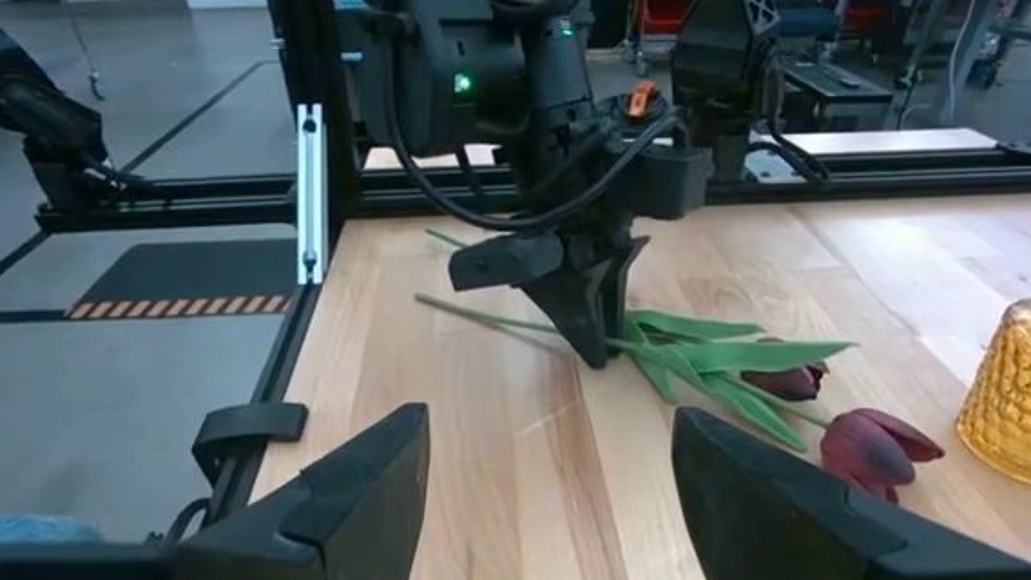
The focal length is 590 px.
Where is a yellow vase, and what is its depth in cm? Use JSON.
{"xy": [1017, 414], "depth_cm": 28.7}
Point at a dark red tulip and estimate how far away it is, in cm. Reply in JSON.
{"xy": [872, 446], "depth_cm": 28.2}
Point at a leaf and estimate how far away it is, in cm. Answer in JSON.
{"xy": [740, 356], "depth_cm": 33.9}
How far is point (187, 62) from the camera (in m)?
4.234
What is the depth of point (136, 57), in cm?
433.9
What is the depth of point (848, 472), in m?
0.291
